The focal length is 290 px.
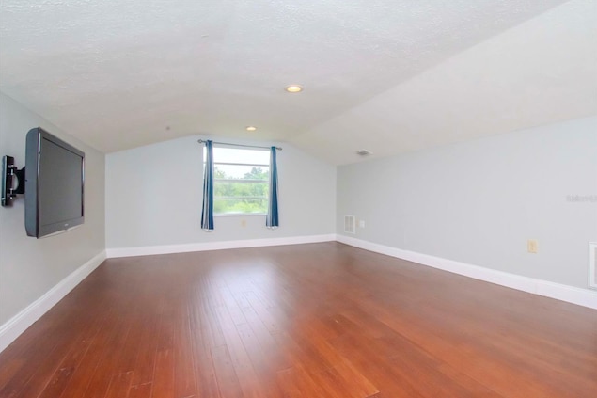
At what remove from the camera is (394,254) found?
461 centimetres

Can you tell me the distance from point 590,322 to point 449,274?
1411 millimetres

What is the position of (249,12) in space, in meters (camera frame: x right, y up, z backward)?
(-0.26, 0.97, -1.49)

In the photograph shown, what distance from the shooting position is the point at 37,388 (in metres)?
1.48

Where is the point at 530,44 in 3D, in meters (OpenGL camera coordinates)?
(1.52, 1.01, -1.86)

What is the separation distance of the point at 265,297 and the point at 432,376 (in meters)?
1.61

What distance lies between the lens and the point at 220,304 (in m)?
2.62

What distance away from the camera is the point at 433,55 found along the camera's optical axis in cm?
206

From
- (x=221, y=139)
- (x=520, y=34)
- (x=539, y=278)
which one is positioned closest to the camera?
(x=520, y=34)

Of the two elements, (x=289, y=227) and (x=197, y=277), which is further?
(x=289, y=227)

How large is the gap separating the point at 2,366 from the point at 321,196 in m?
5.06

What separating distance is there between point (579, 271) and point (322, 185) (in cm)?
418

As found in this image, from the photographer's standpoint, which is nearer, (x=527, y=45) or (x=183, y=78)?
(x=527, y=45)

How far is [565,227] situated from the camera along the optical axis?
2.69m

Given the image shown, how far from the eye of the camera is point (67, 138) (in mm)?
2991

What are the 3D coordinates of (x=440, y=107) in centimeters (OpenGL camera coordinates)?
(145, 93, -291)

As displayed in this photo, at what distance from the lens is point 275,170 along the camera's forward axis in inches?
219

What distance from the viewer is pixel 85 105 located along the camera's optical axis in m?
2.37

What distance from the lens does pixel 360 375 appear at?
159 centimetres

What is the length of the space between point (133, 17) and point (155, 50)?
1.25 ft

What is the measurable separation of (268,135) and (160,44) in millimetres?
3285

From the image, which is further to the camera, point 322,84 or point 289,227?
point 289,227

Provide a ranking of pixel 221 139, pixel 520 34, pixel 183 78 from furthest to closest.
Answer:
1. pixel 221 139
2. pixel 183 78
3. pixel 520 34
